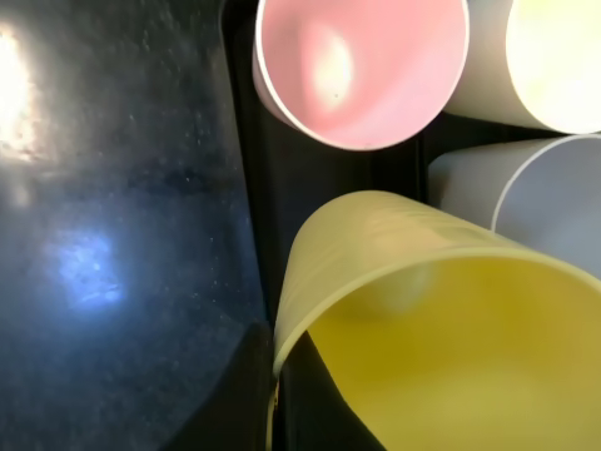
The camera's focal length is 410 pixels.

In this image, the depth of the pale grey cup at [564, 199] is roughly 22cm.
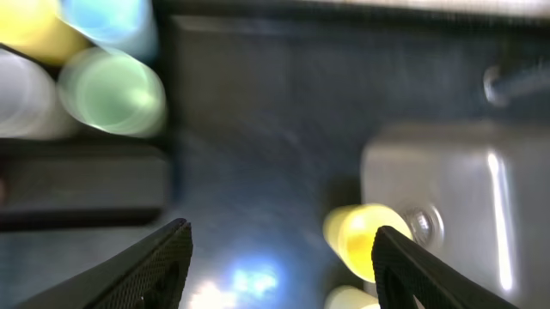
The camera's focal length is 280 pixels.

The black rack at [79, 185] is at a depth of 32cm.
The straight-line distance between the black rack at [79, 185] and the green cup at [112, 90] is 13cm.
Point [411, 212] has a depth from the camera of 39cm.
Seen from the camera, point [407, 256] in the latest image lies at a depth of 7cm.
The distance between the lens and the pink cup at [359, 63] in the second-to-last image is 21cm.
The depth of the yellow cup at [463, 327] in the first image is 13cm.
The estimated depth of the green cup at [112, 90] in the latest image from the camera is 27cm.
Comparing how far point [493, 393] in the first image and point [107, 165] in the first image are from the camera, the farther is point [107, 165] in the first image.
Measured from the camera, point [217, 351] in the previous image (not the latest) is 25cm away.
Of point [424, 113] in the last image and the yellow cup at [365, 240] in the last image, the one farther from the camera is point [424, 113] in the last image.
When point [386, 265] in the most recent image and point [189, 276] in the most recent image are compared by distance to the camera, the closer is point [386, 265] in the most recent image.
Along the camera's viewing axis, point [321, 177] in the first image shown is 24cm out.
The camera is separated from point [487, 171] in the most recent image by 43cm.
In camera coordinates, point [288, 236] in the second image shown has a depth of 35cm.
